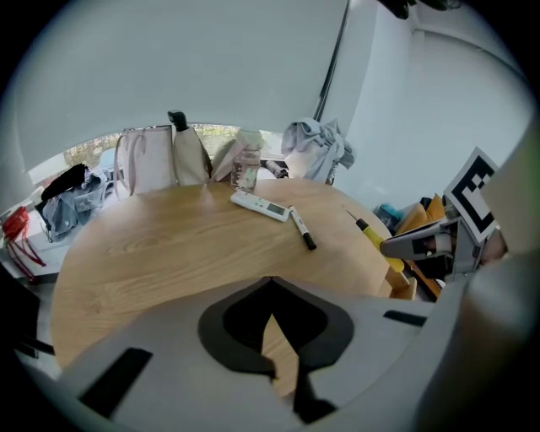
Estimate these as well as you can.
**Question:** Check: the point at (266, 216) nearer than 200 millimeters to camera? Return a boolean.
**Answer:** False

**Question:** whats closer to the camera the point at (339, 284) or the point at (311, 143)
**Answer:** point at (339, 284)

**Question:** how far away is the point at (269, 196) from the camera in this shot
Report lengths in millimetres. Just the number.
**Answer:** 400

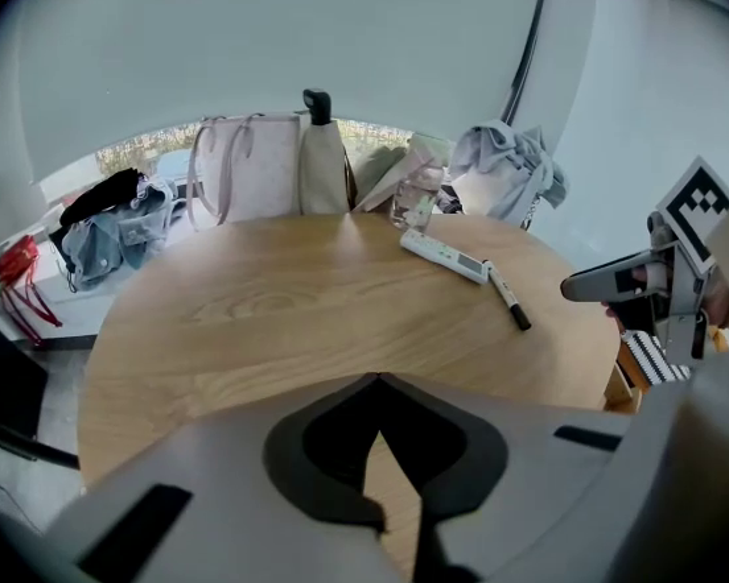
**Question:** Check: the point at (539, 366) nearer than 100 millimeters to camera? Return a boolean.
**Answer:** False

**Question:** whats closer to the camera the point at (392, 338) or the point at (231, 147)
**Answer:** point at (392, 338)

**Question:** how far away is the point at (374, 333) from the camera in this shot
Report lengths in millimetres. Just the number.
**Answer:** 206

